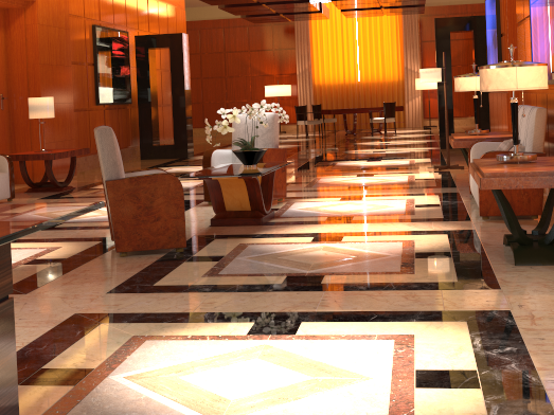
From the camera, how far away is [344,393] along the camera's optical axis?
3619mm

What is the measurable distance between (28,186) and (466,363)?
34.7ft

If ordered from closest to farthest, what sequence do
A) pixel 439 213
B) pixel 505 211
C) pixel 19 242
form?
pixel 505 211
pixel 19 242
pixel 439 213

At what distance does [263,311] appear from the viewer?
16.4 feet

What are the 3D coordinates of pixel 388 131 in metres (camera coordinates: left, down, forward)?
(-3.19, -2.18, 26.96)

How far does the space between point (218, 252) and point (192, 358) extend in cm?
282

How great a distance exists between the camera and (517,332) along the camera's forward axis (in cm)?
438

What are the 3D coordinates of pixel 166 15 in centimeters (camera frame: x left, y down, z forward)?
(258, -449, 2162)

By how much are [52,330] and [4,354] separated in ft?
5.41

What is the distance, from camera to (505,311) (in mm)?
4792

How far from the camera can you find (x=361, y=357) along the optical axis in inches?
161

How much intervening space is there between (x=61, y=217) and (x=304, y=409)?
3.62ft

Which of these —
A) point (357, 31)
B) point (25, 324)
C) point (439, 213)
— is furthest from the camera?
point (357, 31)

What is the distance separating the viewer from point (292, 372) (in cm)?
392

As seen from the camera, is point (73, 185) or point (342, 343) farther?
point (73, 185)

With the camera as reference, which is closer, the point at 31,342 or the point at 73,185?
the point at 31,342

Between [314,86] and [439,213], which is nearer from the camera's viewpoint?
[439,213]

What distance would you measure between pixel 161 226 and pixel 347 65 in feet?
75.6

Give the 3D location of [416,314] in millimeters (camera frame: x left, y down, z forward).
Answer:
(-700, 534, 4803)

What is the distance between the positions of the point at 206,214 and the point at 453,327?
507cm

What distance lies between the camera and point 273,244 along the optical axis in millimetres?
7272

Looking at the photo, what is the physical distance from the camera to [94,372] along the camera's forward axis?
4.03 metres

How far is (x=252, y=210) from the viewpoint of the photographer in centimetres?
847
